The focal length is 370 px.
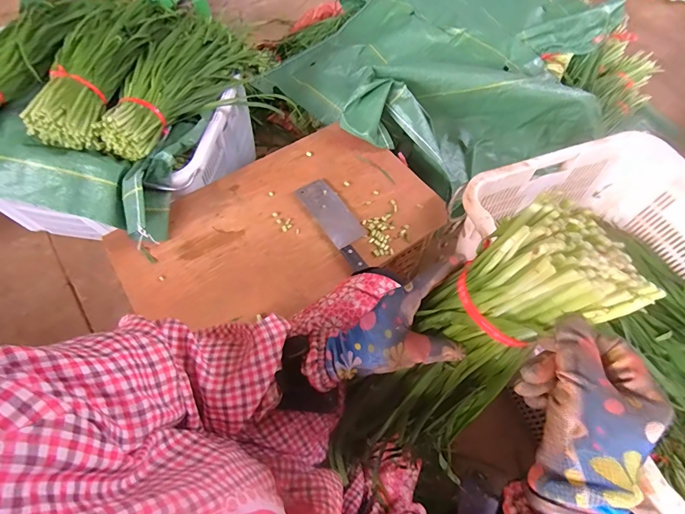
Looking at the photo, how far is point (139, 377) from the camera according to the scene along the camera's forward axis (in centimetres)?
27.5

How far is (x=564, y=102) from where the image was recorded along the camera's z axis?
0.931 metres

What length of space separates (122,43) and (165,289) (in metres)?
0.498

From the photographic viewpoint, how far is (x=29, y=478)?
172 mm

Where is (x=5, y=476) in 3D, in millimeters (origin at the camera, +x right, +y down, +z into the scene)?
(-148, 96, 163)

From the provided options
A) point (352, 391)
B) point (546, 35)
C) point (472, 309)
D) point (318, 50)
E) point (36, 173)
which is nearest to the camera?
point (472, 309)

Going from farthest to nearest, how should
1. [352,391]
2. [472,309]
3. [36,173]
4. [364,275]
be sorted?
[36,173] → [364,275] → [352,391] → [472,309]

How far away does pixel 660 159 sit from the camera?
778 millimetres

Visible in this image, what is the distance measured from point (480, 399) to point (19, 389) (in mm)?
392

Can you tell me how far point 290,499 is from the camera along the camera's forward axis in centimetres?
38.5

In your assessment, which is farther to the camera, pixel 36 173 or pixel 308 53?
pixel 308 53

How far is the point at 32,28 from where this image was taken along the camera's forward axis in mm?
729

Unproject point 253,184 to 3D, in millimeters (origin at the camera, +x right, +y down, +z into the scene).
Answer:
(-189, -153, 784)

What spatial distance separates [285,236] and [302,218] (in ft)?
0.175

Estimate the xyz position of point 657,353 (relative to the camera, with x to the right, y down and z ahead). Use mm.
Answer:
(570, 174, 671)

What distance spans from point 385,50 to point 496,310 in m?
1.093

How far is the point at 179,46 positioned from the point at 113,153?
0.289 metres

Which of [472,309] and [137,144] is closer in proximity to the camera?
[472,309]

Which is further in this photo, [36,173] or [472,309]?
[36,173]

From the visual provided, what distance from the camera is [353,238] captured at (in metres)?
0.717

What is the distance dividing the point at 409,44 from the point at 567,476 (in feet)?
4.165

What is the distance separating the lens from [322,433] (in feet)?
1.520

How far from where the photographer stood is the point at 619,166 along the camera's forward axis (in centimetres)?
85.0
